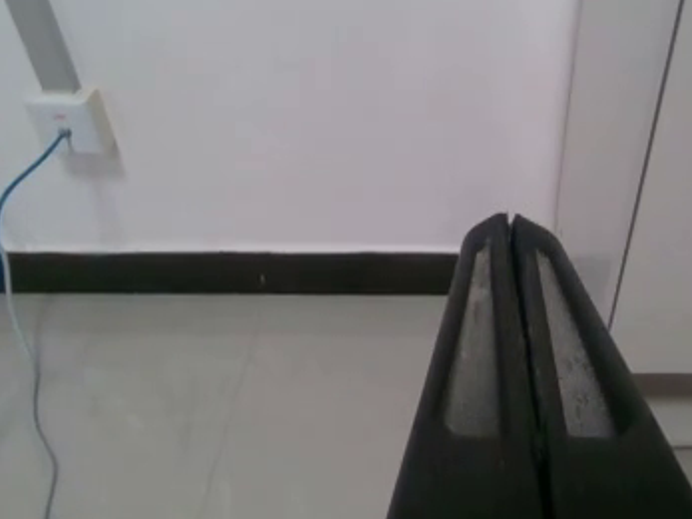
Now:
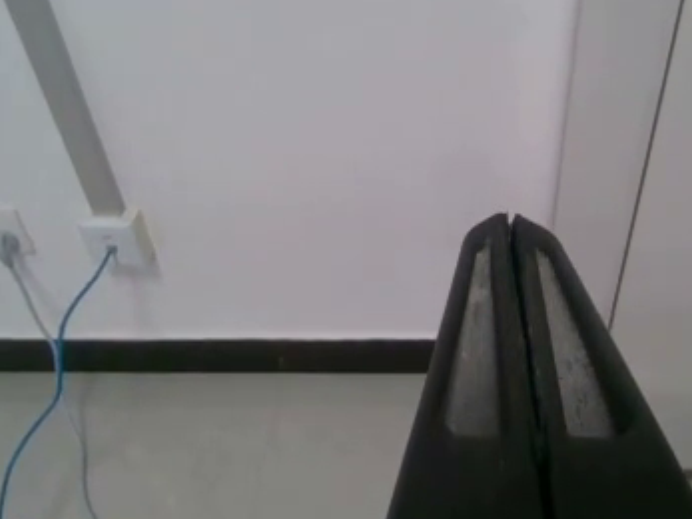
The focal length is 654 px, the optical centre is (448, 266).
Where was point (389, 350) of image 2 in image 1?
[382, 265]
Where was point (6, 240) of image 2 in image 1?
out of view
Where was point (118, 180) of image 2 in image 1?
[72, 53]
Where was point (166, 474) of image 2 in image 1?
[128, 396]
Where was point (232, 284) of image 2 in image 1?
[204, 183]
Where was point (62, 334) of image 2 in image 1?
[15, 244]
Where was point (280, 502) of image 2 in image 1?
[256, 425]
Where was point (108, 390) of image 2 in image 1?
[68, 310]
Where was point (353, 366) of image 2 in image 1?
[342, 284]
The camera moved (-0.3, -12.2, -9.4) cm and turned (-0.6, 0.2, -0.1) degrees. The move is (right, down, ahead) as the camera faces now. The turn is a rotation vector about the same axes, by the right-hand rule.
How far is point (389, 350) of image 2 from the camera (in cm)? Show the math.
Same point in image 1: (382, 265)
Lens distortion: small
With the camera's turn undone = (382, 265) rotated by (0.6, -0.2, 0.1) degrees = (380, 258)
Parallax in y = 258 − 350 = -92 px
Pixels from centre = 258 − 266 = -8 px
Depth = (focal length × move down − pixels from centre × move ahead) / parallax = (654 × (-12.2) − (-8) × (-9.4)) / (-92) = (-7978.8 − 75.2) / (-92) = -8054 / (-92) = 87.5 cm
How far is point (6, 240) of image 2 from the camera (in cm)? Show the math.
Same point in image 1: out of view, so can't triangulate
Estimated depth ≈ 76.2 cm
